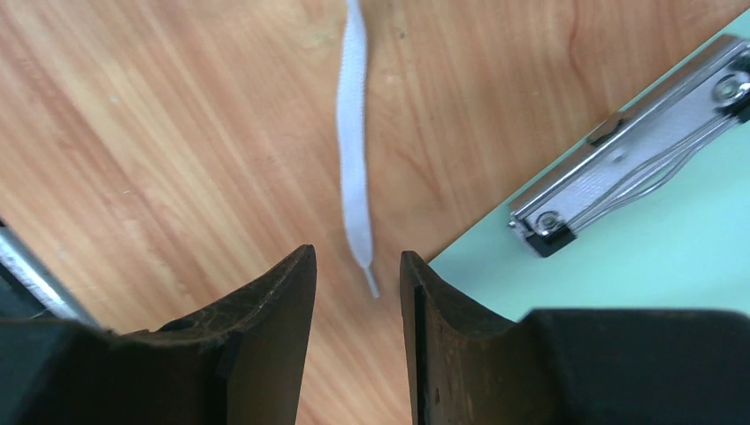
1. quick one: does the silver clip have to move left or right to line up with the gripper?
left
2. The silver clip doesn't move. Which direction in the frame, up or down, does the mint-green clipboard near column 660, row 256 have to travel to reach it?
up
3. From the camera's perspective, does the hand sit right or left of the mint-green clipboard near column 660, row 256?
left
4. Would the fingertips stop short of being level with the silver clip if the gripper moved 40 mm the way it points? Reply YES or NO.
NO
